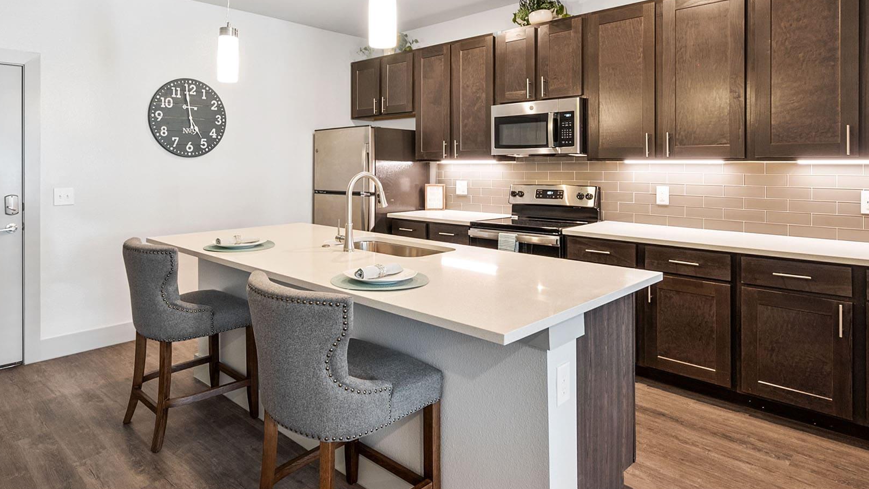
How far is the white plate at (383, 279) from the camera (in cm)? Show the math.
Edges: (343, 275), (416, 273)
Physical size ~ 24.2 cm
Size in the image = sqrt((416 - 343)**2 + (275 - 273)**2) = 73 px
Focal length ~ 550 px
Distance from the camera = focal length * physical size / size in the image = 550 * 24.2 / 73 = 182.3 cm
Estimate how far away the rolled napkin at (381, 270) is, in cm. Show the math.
Edges: (353, 274), (402, 269)
Physical size ~ 16.7 cm
Size in the image = sqrt((402 - 353)**2 + (274 - 269)**2) = 49 px
Distance from the camera = focal length * physical size / size in the image = 550 * 16.7 / 49 = 187.4 cm
